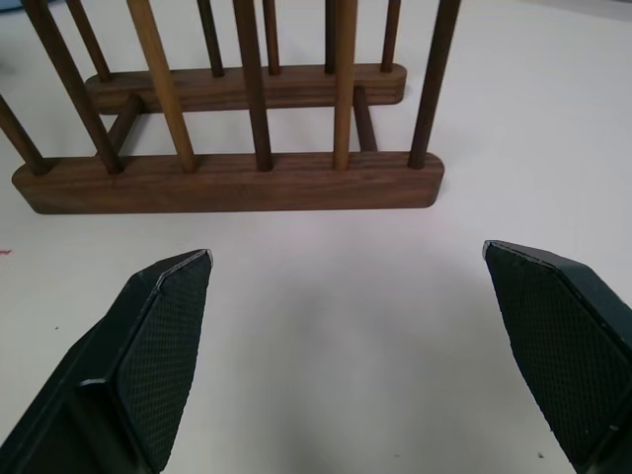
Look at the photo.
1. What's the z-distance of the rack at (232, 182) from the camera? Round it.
18 cm
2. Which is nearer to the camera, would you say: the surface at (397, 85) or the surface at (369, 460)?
The surface at (369, 460)
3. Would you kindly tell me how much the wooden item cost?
I can't tell its price from a photo.
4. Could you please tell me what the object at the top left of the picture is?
It is a wooden rack with upright pegs, like a dish rack.
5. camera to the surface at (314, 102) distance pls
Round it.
26 cm
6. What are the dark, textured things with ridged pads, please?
The gripper's fingers
